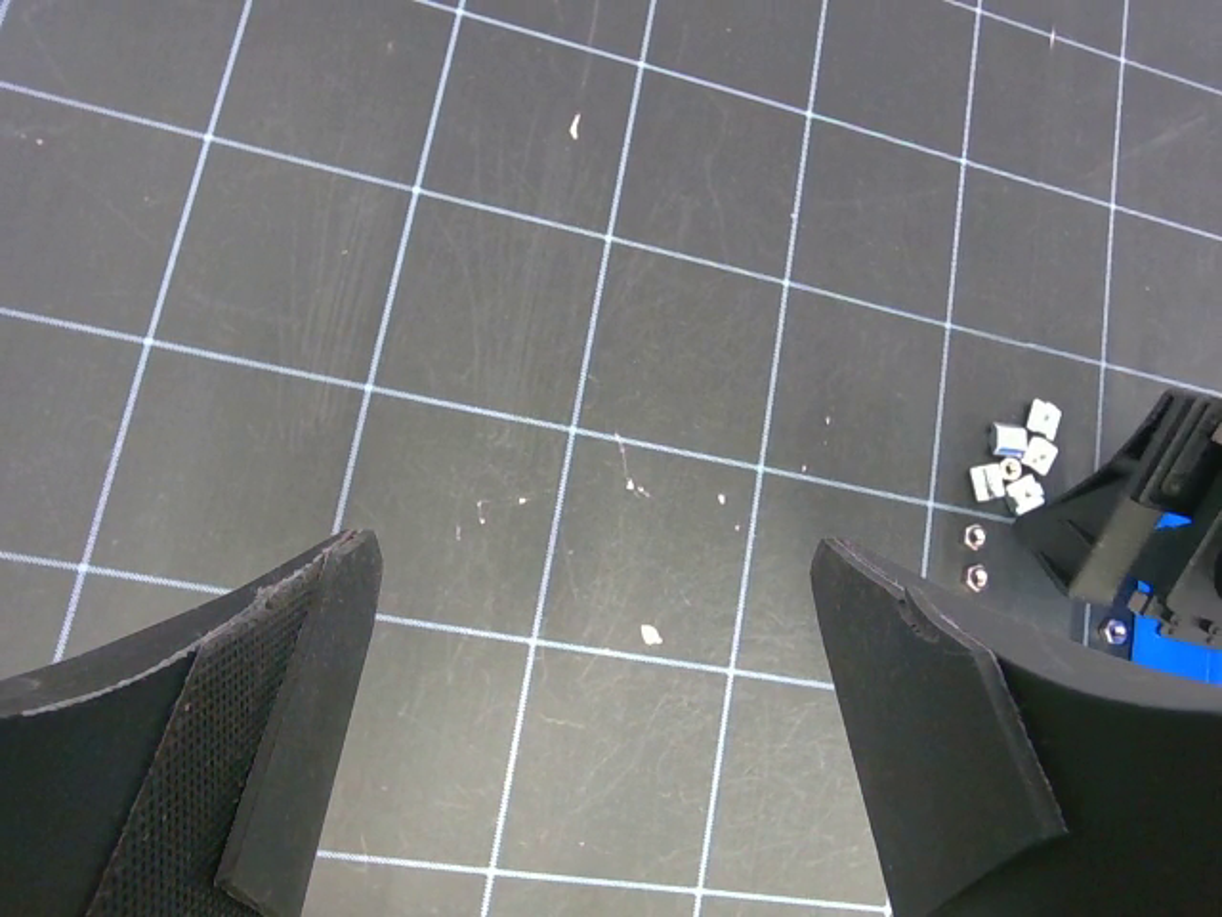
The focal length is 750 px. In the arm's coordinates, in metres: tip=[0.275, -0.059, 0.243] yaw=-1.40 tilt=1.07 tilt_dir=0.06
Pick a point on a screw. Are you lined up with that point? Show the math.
Screw: at (974, 577)
Where the gripper would land if lowered vertically: (509, 580)
Gap right in the image ≈ 0.261 m
Gap up in the image ≈ 0.001 m
Image right, in the arm's axes = (cos(yaw), sin(yaw)) = (cos(-1.40), sin(-1.40)) = (0.170, -0.985)
Image up, in the arm's axes = (-sin(yaw), cos(yaw)) = (0.985, 0.170)
Move = gap right × image right + gap up × image up = 0.261 × (0.170, -0.985) + 0.001 × (0.985, 0.170) = (0.045, -0.257) m
Target = tip + move = (0.275, -0.059) + (0.045, -0.257) = (0.320, -0.316) m
Distance to move = √(0.045² + (-0.257)²) = 0.261 m
Lined up (within 0.02 m)? 0.261 ≥ 0.02, so no
